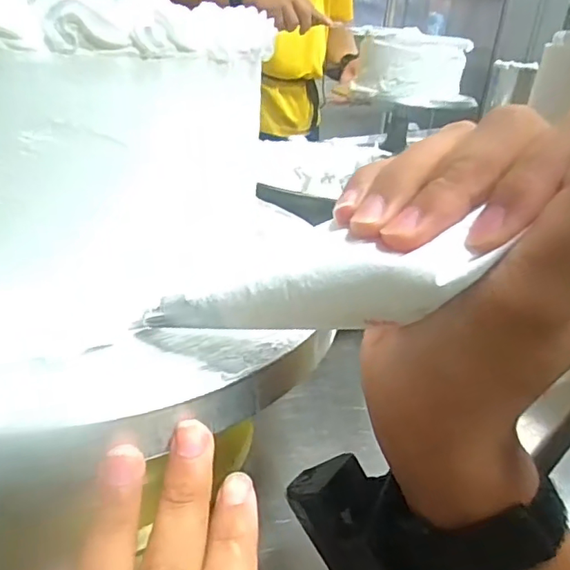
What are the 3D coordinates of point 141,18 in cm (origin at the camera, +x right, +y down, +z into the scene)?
(-4.6, -8.5, 17.3)

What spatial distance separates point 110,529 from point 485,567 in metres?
0.130

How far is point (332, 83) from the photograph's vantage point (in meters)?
1.336

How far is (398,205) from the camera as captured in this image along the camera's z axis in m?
0.161

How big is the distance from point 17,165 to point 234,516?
0.134 m

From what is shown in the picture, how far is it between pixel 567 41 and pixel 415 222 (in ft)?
2.170

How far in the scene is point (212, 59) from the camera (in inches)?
7.87

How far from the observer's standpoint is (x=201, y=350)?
20.9 cm

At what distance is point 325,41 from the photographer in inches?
51.03

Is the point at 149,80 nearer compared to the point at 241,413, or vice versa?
the point at 149,80

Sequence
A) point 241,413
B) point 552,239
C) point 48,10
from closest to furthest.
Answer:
point 552,239 → point 48,10 → point 241,413

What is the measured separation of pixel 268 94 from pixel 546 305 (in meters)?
1.152

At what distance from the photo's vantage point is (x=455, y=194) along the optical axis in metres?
0.153

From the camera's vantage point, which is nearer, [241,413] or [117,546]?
[117,546]

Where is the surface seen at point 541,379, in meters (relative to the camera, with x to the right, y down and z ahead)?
(0.075, 0.028, 0.159)

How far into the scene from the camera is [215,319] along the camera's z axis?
192 mm

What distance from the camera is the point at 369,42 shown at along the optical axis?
40.65 inches

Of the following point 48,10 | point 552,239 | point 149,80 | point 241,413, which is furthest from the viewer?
point 241,413

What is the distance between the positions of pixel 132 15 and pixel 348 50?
1.243m

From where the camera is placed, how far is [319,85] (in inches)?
52.99

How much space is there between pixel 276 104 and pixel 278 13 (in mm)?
204

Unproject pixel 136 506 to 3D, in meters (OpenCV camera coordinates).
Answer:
(-0.047, 0.070, 0.170)

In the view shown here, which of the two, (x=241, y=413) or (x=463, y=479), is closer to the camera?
(x=463, y=479)
